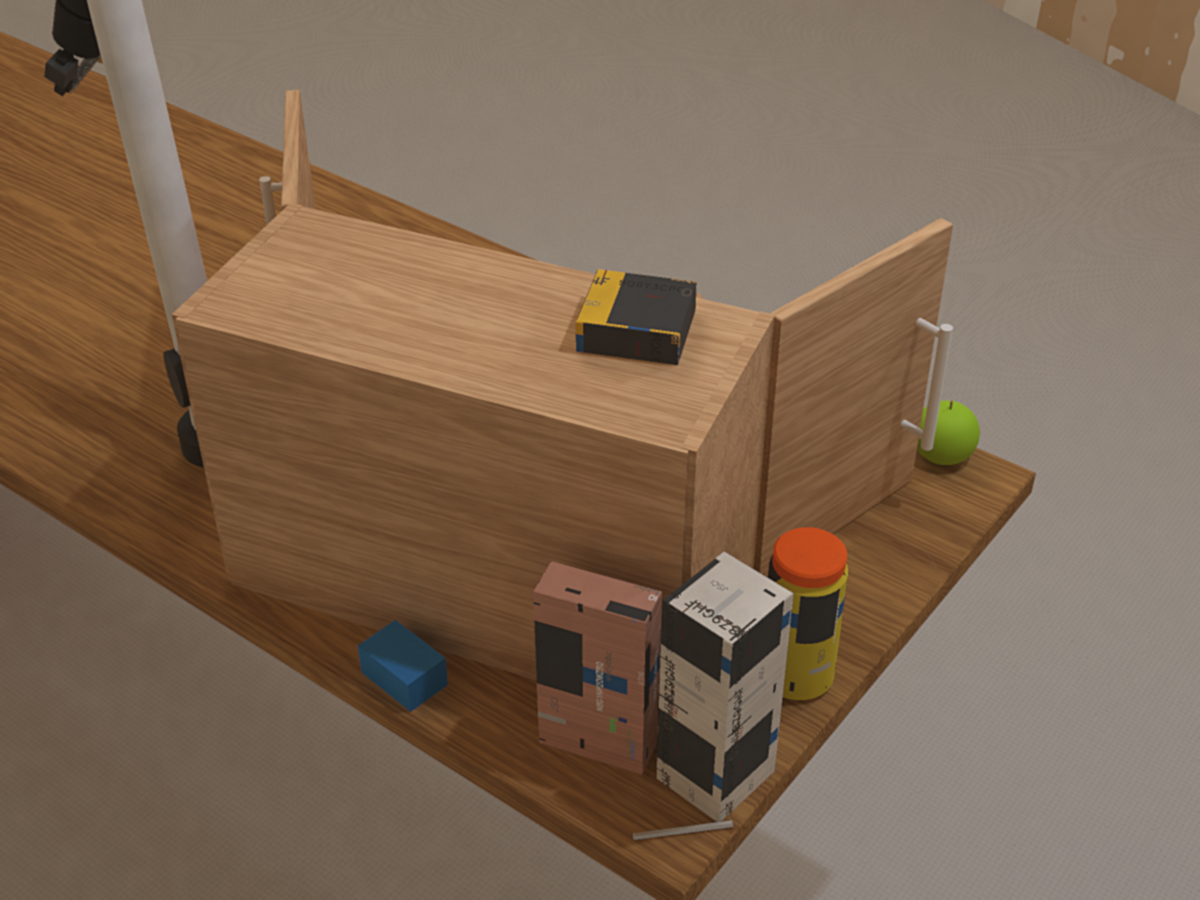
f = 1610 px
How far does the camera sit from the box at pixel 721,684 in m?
Approx. 1.17 m

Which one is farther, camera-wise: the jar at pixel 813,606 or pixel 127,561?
Pixel 127,561

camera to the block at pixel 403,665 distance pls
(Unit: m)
Approx. 1.36 m

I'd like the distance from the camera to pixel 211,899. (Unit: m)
Approx. 2.19 m

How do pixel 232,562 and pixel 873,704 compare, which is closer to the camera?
Pixel 232,562

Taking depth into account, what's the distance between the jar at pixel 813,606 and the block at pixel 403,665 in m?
Approx. 0.35 m

